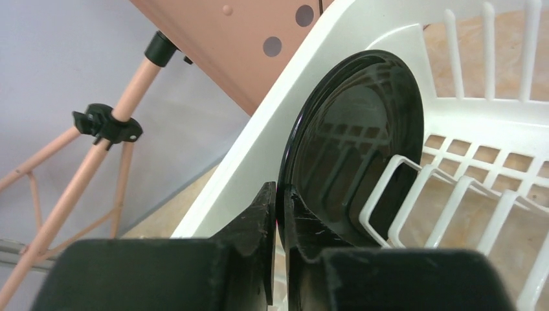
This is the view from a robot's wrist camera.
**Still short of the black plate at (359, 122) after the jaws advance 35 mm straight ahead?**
Yes

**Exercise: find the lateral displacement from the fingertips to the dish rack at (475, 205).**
147 mm to the right

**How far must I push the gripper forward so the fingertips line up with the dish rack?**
24 mm

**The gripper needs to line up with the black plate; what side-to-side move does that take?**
52 mm to the right

